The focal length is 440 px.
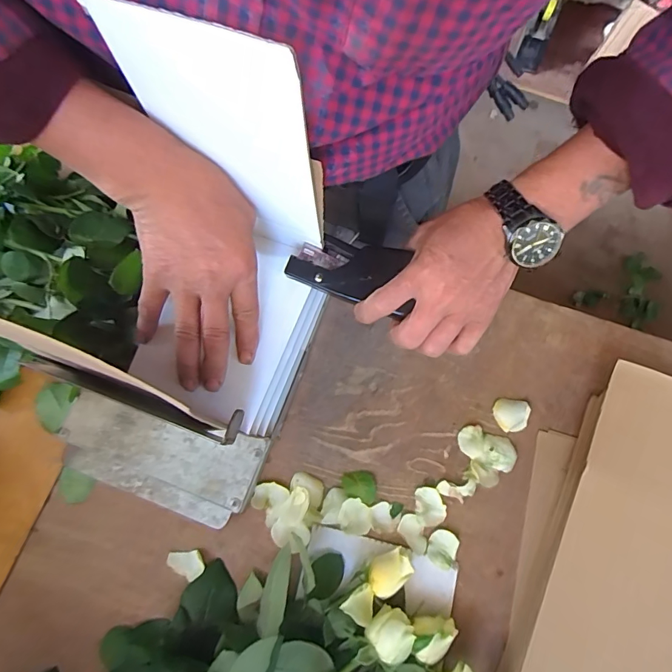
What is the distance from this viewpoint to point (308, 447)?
48.8cm

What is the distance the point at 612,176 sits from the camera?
0.988 feet

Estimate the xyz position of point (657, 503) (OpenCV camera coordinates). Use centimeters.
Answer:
(29.8, 15.5, 40.4)

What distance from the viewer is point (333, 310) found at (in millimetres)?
518

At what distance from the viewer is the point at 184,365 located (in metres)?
0.360

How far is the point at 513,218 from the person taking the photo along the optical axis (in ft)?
1.056

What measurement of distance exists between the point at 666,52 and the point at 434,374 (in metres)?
0.332

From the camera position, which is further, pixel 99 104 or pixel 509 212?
pixel 509 212

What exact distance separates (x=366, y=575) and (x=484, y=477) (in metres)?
0.159

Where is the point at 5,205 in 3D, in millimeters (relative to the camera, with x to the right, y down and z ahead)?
(-353, -139, 465)

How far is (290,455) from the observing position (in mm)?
485

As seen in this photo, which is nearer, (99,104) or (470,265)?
(99,104)

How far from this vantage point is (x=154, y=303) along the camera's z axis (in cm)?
35.1

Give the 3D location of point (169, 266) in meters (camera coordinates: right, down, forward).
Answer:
(-0.123, -0.051, 0.321)

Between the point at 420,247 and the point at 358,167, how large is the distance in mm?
82

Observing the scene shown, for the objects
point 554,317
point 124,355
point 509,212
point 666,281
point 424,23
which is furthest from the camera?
point 666,281

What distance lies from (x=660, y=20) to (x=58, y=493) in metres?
0.673

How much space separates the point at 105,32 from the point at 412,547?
0.487 m

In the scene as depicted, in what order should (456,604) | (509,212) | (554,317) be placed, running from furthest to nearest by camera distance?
(554,317), (456,604), (509,212)

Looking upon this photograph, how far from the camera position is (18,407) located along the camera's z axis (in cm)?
49.8

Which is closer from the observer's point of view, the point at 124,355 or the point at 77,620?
the point at 124,355

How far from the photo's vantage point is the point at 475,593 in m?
0.443

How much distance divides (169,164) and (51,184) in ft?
1.004
